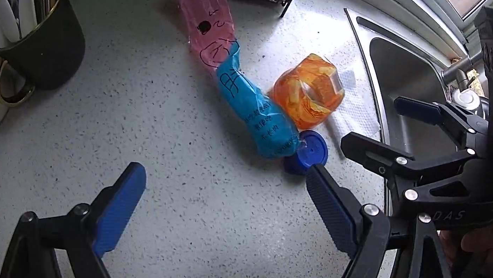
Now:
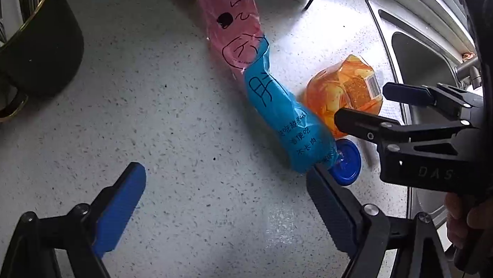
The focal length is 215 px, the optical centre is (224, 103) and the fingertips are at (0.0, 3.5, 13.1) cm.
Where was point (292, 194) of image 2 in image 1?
[260, 179]
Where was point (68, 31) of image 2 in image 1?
[73, 33]
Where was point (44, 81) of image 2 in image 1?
[51, 73]
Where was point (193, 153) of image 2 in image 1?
[172, 137]
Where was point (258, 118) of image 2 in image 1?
[228, 109]
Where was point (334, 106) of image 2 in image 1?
[295, 97]
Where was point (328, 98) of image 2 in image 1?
[290, 91]
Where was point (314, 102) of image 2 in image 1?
[279, 95]
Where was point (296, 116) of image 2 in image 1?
[259, 106]
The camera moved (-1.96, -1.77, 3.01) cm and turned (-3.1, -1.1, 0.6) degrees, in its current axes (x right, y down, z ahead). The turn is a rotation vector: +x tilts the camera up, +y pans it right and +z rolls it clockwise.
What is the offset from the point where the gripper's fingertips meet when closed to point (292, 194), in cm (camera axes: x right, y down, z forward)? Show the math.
In image 1: (260, 179)
Lens distortion: too large to triangulate
Depth by eye ≈ 16.8 cm
Right of the camera ≈ 5.9 cm
Down from the camera ≈ 7.9 cm
From the fingertips = (right, down, depth) - fingertips = (5.9, 7.9, 16.8) - (0.0, 3.5, 13.1) = (5.9, 4.4, 3.7) cm
Would closing now pinch that exact spot? no
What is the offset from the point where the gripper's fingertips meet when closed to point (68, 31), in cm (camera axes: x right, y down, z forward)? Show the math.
In image 1: (73, 33)
Lens distortion: too large to triangulate
Depth by eye ≈ 12.9 cm
Right of the camera ≈ -12.3 cm
Down from the camera ≈ -5.7 cm
From the fingertips = (right, down, depth) - fingertips = (-12.3, -5.7, 12.9) - (0.0, 3.5, 13.1) = (-12.3, -9.2, -0.2) cm
Would closing now pinch that exact spot? no
